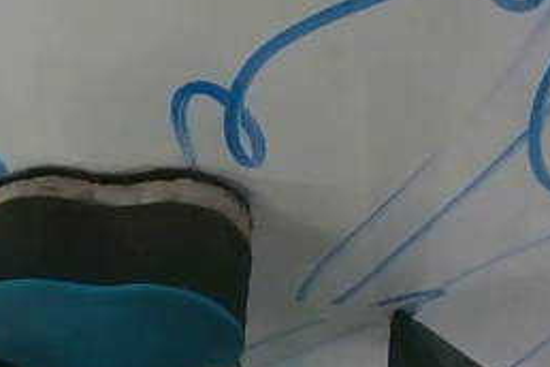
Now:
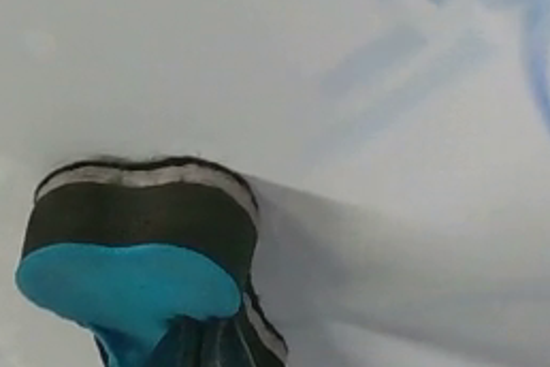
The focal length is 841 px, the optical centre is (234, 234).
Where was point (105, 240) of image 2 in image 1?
moved
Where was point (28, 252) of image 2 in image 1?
moved
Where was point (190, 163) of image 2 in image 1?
moved
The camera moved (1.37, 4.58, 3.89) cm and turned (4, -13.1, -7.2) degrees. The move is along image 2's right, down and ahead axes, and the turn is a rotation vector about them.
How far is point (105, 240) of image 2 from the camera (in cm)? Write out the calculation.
In image 1: it moved, so can't triangulate
Depth ≈ 13.0 cm
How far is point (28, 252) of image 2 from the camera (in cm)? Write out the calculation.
In image 1: it moved, so can't triangulate
Depth ≈ 13.7 cm
